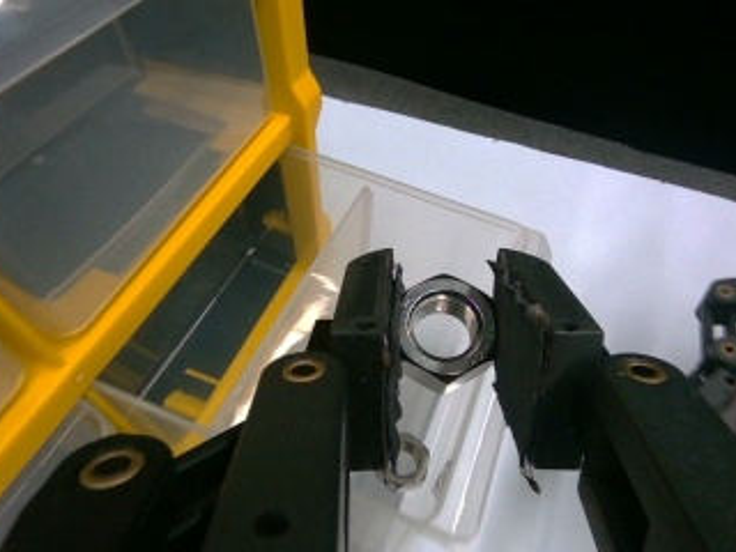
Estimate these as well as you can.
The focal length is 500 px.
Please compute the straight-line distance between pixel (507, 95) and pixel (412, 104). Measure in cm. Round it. 24 centimeters
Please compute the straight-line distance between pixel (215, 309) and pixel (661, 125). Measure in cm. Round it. 117 centimeters
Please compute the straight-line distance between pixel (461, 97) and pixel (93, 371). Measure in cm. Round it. 126 centimeters
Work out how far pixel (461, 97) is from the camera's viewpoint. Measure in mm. 1261 millimeters
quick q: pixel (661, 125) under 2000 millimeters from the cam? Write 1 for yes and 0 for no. 1
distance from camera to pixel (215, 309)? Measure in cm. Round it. 26 centimeters
